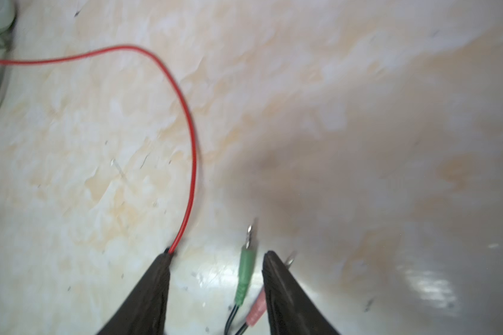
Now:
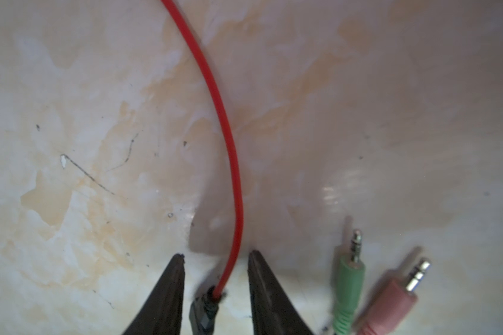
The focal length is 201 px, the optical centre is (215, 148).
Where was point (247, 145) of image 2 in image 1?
[198, 168]
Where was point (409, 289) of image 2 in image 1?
hidden
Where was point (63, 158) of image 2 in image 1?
[112, 161]
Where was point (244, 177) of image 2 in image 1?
[194, 186]
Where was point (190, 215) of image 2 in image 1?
[165, 206]
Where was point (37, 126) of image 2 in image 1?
[106, 142]
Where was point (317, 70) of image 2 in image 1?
[232, 134]
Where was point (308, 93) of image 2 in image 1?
[228, 145]
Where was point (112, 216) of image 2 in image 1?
[126, 199]
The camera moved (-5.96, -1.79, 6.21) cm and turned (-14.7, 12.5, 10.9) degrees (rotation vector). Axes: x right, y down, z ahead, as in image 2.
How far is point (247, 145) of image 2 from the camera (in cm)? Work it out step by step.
In image 1: (198, 168)
Lens distortion: small
With the camera's turn undone = (198, 168) rotated by (14.7, -12.5, -10.9) degrees = (151, 123)
Parallax in x = 151 - 247 = -96 px
Pixels from centre = 151 - 215 = -64 px
Depth = (focal length * move right - pixels from centre * move ahead) / parallax = (201 * (-5.96) - (-64) * 6.21) / (-96) = (-1197.96 - (-397.44)) / (-96) = -800.52 / (-96) = 8.3 cm
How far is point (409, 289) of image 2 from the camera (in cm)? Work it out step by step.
In image 1: hidden, so can't triangulate
Depth by eye ~ 8.2 cm
